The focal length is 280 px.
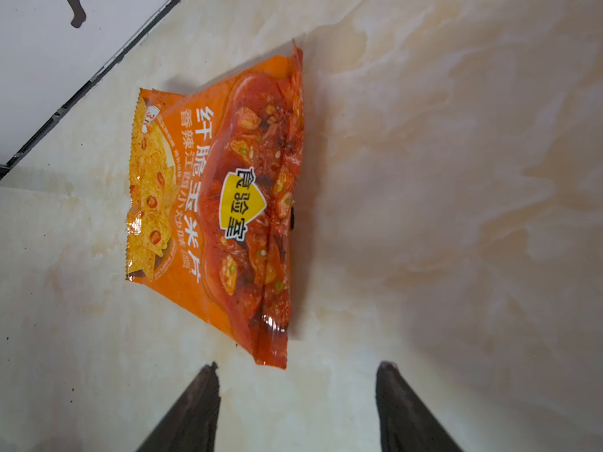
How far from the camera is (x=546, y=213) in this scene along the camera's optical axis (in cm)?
9.1

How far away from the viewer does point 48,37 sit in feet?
0.939

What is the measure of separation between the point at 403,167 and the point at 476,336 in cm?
6.2

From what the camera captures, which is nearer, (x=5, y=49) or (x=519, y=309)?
(x=519, y=309)

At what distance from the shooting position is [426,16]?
114 millimetres

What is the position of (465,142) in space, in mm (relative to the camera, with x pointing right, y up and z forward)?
(59, 29, 104)

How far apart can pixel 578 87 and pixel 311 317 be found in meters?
0.123

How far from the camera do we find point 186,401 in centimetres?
7.7

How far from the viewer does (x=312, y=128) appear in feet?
0.468

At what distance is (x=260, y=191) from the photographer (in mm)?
131

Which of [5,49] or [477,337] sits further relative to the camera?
[5,49]

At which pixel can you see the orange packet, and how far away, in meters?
(216,205), 0.141 meters

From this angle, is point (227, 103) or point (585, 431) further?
point (227, 103)

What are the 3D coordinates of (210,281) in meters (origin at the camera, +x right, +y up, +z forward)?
(-0.047, -0.026, 0.145)

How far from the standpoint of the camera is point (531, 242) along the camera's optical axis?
0.093 metres

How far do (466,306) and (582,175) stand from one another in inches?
1.99

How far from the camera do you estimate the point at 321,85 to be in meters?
0.141

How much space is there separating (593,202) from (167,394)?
233mm
